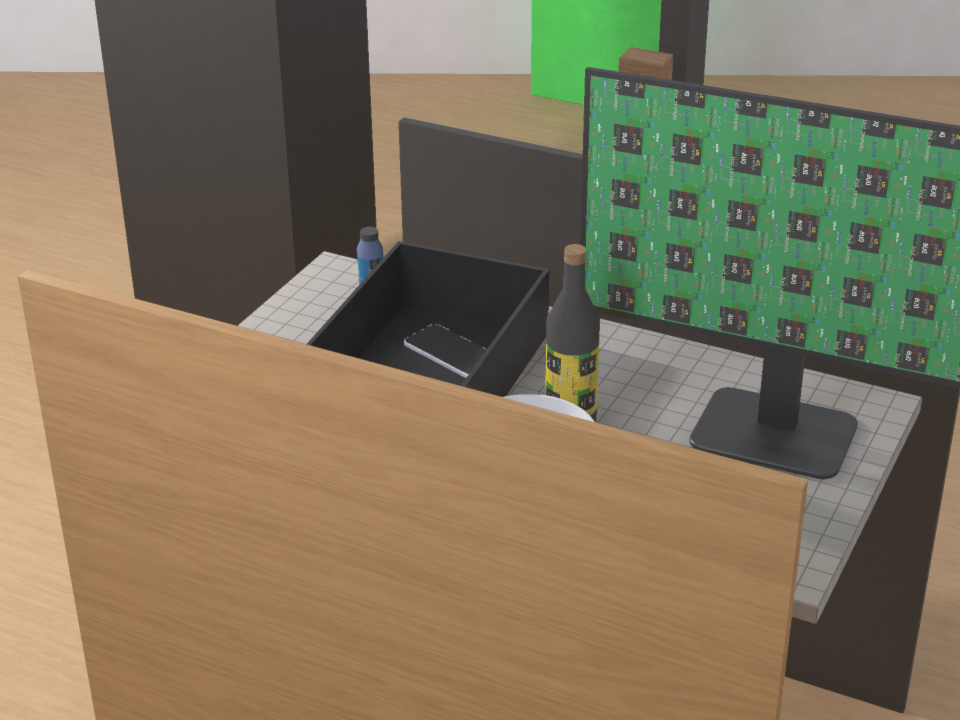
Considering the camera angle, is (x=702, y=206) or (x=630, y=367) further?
(x=630, y=367)

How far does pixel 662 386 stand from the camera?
263.5cm

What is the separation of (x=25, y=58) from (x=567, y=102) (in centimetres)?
189.7

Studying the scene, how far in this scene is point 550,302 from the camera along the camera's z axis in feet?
10.555

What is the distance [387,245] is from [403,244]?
2157 millimetres

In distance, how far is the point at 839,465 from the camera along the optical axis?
2.444 metres

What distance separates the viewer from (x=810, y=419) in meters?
2.540

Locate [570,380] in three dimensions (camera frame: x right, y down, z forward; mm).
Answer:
(130, 29, 2455)

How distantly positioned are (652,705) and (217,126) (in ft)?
6.539

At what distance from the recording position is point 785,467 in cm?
244.3

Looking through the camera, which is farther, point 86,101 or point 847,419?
point 86,101

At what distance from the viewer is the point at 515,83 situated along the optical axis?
5879 mm

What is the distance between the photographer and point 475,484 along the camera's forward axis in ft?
6.838

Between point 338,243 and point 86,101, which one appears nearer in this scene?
point 338,243

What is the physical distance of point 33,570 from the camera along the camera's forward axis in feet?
12.173

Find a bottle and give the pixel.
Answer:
(573, 338)

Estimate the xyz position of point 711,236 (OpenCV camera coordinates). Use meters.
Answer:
(0.323, -0.172, 2.393)

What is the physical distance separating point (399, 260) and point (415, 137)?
0.458m
